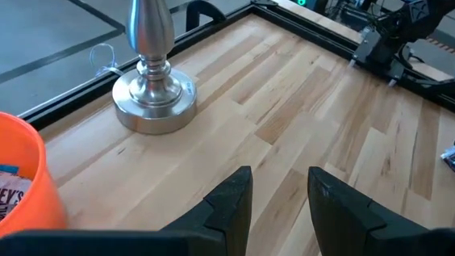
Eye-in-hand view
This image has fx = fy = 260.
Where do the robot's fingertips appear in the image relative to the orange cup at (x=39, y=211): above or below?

The robot's fingertips appear above the orange cup at (x=39, y=211) in the image.

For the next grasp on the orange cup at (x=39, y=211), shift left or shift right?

The orange cup at (x=39, y=211)? left.

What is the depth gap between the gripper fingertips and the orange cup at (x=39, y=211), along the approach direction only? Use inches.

The orange cup at (x=39, y=211): 3.6 inches.

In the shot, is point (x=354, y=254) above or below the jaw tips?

Point (x=354, y=254) appears below the jaw tips in the shot.

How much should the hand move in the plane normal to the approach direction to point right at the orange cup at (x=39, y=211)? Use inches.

It's 7.9 inches left and 3.3 inches down in the gripper's frame.

